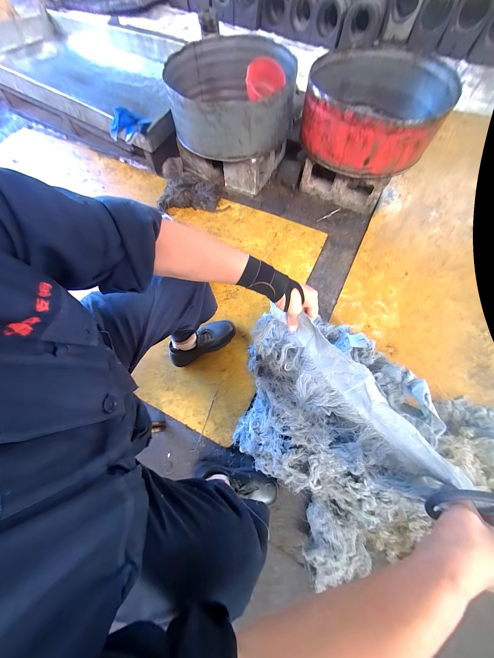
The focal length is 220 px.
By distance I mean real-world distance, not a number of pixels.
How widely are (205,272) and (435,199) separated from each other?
133.1 cm

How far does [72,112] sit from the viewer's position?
1.221 m

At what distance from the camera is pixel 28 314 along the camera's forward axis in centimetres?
19.8

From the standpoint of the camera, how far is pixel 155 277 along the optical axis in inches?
16.23

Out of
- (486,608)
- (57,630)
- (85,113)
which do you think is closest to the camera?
(57,630)

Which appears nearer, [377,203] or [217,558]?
[217,558]

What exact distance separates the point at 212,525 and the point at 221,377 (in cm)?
54.2

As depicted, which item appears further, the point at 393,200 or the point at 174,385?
the point at 393,200

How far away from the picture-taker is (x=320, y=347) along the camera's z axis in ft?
1.346

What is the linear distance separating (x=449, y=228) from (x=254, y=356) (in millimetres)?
1092

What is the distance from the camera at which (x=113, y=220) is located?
9.91 inches

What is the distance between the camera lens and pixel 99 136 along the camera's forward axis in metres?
1.281

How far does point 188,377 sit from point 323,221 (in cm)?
93.1

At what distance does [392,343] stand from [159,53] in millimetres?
2003

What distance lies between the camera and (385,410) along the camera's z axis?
1.098ft

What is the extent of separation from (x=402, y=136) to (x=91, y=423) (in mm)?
1156

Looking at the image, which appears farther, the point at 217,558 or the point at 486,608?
the point at 486,608

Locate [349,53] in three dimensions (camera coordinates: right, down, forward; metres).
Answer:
(0.407, -1.097, 0.872)

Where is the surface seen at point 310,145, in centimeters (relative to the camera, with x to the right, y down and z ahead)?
(27.0, -78.0, 93.0)

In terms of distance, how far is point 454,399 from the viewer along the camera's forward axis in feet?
2.509

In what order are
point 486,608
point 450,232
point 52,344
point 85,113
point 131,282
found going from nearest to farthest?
1. point 52,344
2. point 131,282
3. point 486,608
4. point 450,232
5. point 85,113

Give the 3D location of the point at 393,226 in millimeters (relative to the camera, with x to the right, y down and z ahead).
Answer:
(674, -473, 1007)

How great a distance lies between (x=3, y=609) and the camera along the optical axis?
12.3 centimetres
